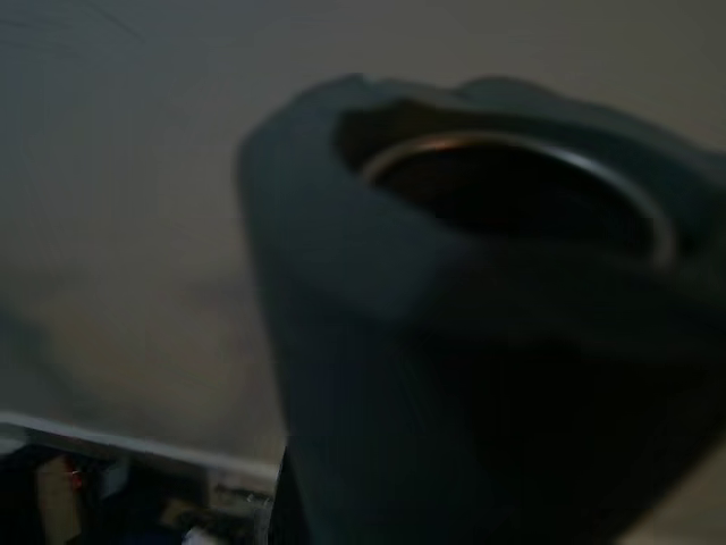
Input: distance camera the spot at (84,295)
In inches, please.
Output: 14.8
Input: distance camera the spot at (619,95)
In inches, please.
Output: 7.5
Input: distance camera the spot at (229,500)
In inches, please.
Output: 25.0
